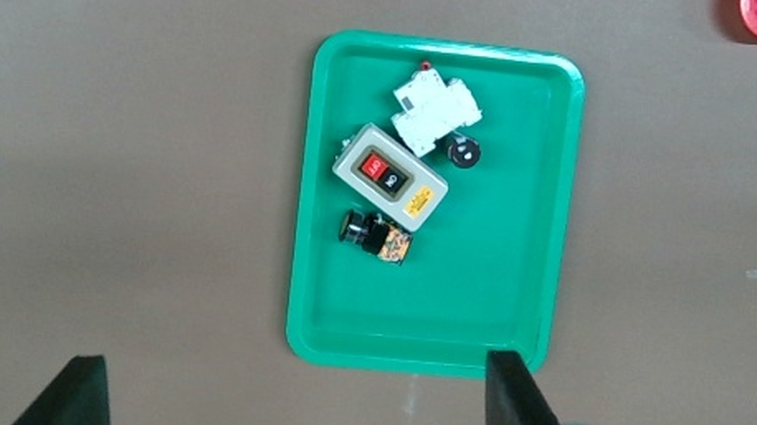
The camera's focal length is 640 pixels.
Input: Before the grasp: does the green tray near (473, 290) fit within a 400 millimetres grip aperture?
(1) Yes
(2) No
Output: 1
